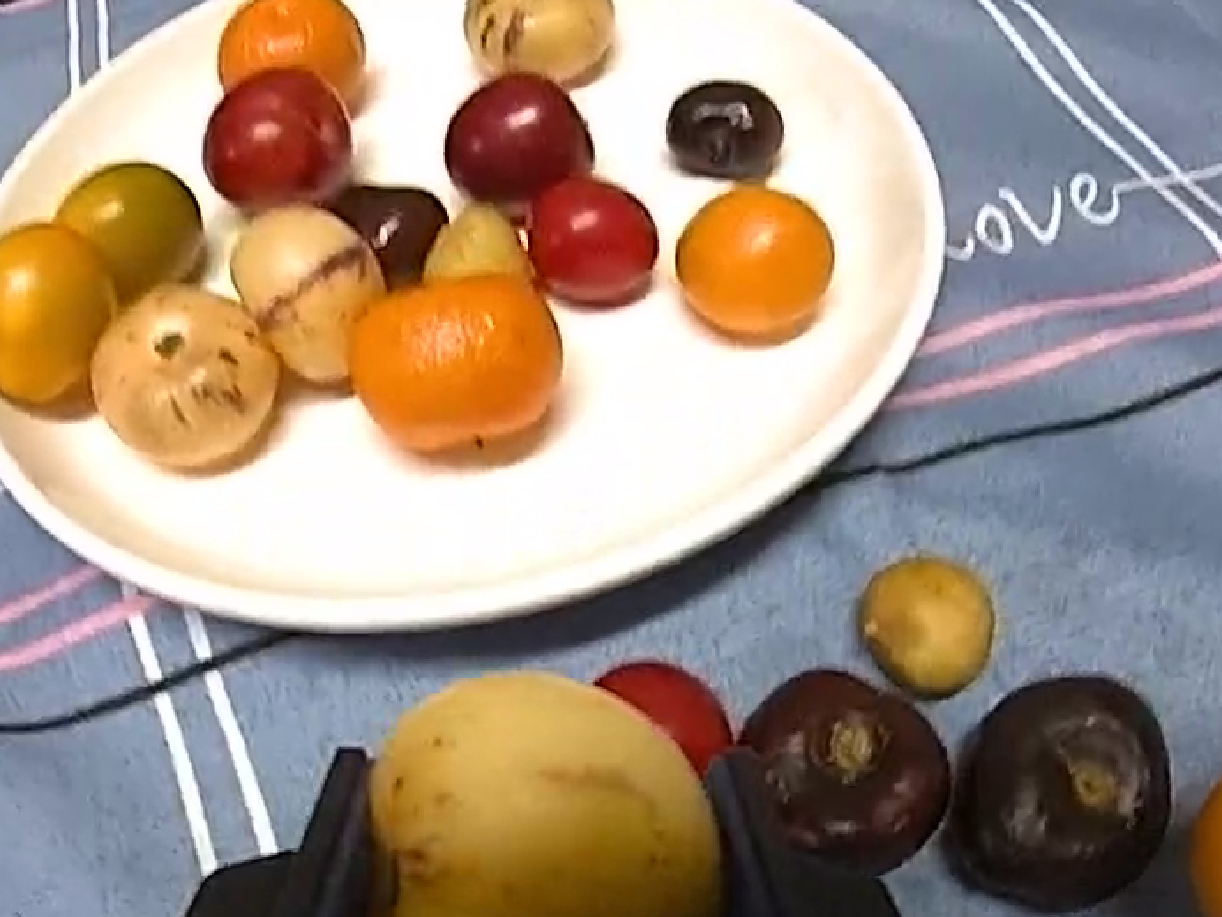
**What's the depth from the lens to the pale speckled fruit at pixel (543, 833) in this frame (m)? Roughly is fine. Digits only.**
0.10

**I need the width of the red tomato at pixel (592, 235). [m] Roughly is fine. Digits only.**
0.03

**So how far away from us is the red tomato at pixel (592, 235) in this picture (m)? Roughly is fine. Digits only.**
0.25

